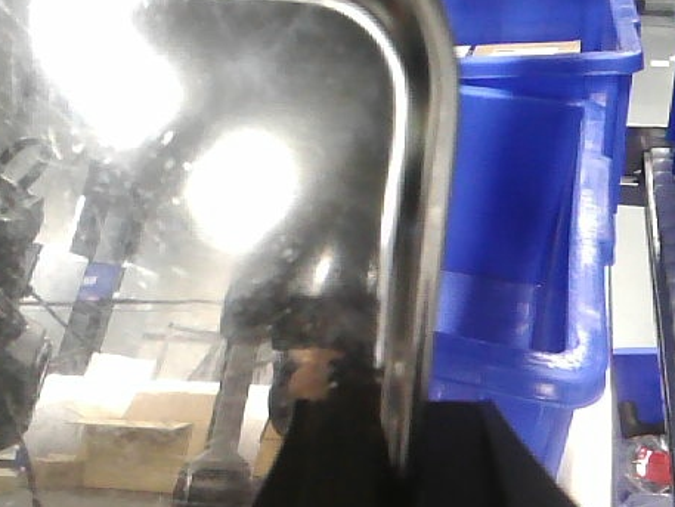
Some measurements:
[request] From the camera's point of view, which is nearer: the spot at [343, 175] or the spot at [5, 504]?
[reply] spot at [343, 175]
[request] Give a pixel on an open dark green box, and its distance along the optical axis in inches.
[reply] Not in frame.
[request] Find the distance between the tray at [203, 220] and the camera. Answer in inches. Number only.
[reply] 6.2
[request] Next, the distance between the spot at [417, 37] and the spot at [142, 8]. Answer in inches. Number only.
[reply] 2.3
